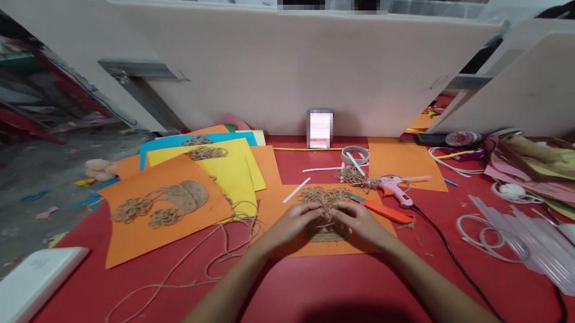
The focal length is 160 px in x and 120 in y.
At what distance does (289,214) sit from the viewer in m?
0.275

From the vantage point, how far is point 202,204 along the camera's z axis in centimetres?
40.6

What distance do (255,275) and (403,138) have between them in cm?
68.6

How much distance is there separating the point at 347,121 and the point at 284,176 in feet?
1.101

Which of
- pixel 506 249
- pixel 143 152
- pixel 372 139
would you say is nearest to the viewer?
pixel 506 249

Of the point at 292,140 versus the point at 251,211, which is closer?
the point at 251,211

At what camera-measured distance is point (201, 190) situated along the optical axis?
1.372 feet

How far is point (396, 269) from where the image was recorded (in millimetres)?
233

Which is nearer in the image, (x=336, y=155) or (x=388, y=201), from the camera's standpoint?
(x=388, y=201)

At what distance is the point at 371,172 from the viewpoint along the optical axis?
1.481 ft

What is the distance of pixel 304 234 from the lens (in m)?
0.322

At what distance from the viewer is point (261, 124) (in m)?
0.606

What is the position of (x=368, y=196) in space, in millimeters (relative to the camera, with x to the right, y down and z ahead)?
(208, 118, 385)

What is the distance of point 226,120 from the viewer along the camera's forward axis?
0.591 m

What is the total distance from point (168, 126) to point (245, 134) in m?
0.257

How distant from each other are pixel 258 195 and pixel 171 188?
19.2cm

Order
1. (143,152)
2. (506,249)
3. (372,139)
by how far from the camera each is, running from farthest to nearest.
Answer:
1. (372,139)
2. (143,152)
3. (506,249)

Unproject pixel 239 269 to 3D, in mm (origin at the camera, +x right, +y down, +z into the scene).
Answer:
(-65, 200, 236)

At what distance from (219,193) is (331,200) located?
26.4 cm

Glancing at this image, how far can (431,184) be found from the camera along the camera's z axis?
39.4cm

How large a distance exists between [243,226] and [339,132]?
0.511 m

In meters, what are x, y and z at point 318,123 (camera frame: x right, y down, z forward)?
(0.108, -0.173, 0.559)

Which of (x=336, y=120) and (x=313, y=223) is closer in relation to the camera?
(x=313, y=223)
